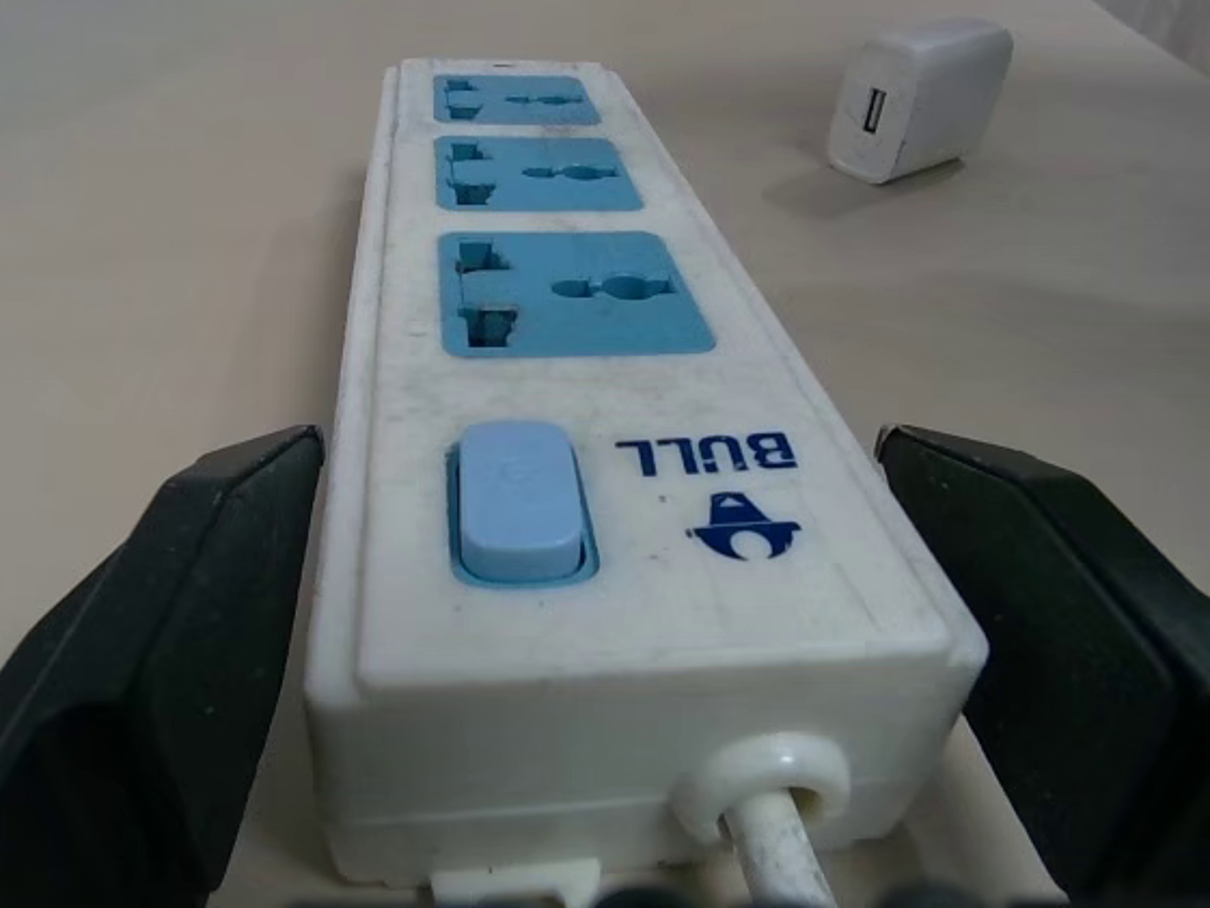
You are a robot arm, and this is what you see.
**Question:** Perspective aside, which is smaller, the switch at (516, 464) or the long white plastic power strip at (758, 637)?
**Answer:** switch

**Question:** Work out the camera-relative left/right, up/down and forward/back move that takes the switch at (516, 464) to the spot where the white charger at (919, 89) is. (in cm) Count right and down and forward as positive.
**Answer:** [+10.3, -8.6, +13.6]

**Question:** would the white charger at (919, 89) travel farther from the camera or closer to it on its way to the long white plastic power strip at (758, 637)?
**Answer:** closer

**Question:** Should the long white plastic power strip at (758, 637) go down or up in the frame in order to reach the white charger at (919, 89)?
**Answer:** up

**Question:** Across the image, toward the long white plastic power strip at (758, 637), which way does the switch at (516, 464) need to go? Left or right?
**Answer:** right

